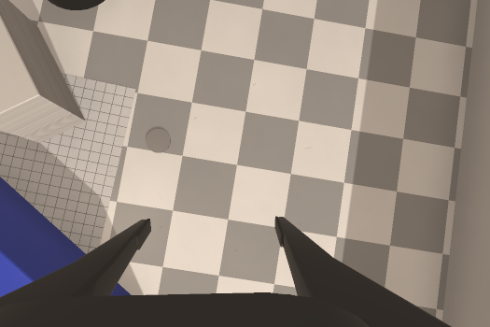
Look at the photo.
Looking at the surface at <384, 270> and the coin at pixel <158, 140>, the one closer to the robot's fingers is the coin at pixel <158, 140>.
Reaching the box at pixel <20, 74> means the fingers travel 15.6 centimetres to the left, 6.6 centimetres up and 13.6 centimetres forward.
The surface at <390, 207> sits 25.8 centimetres from the gripper's fingertips.
